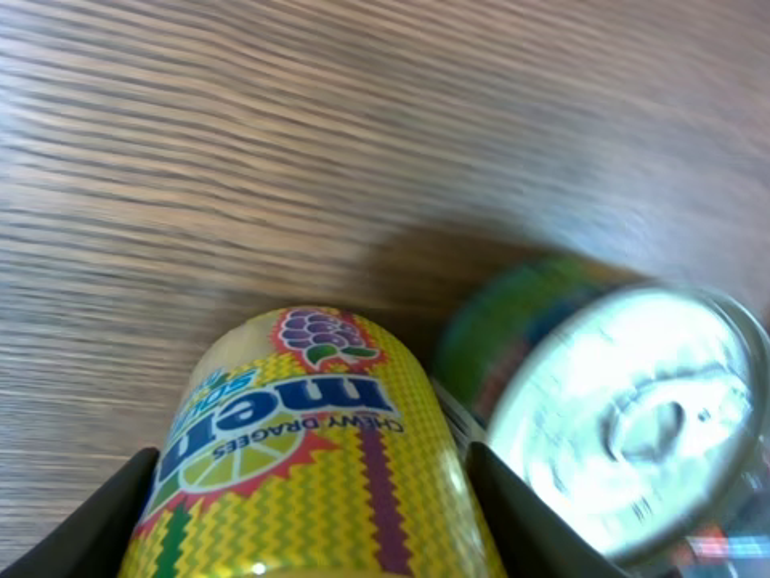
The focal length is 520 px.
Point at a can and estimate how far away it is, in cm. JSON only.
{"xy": [608, 374], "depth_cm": 11.1}
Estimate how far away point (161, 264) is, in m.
0.12
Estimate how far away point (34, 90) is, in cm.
10.1
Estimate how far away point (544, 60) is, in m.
0.12
